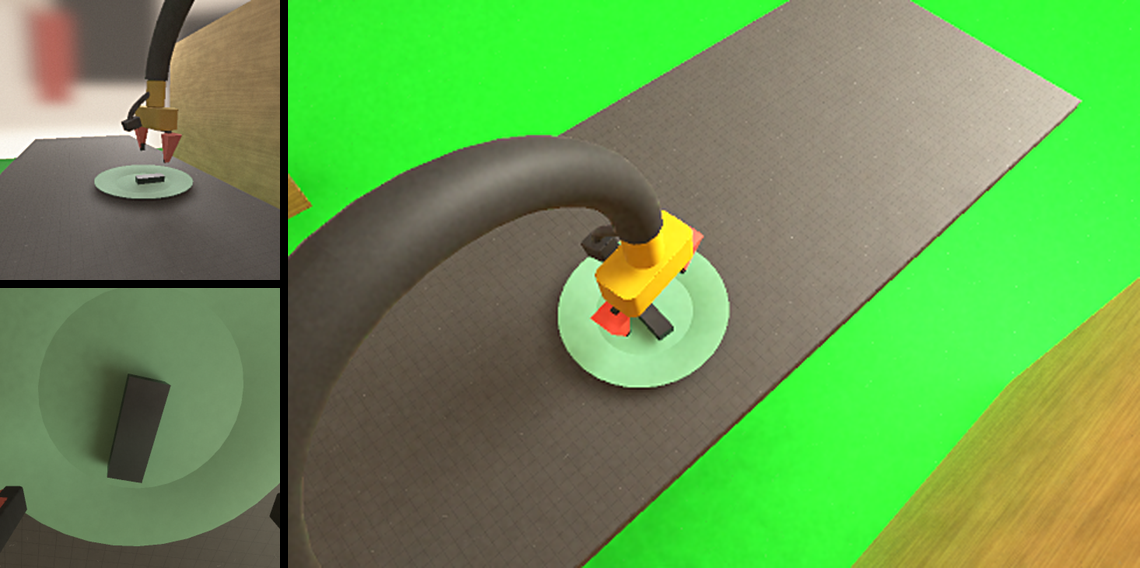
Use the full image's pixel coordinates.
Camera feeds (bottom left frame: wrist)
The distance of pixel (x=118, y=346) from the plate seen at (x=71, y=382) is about 0.038 meters.
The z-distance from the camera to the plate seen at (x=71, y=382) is 0.131 meters.
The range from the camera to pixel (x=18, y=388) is 0.125 meters.
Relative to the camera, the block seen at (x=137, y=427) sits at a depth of 0.132 meters.
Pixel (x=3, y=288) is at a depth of 0.102 meters.
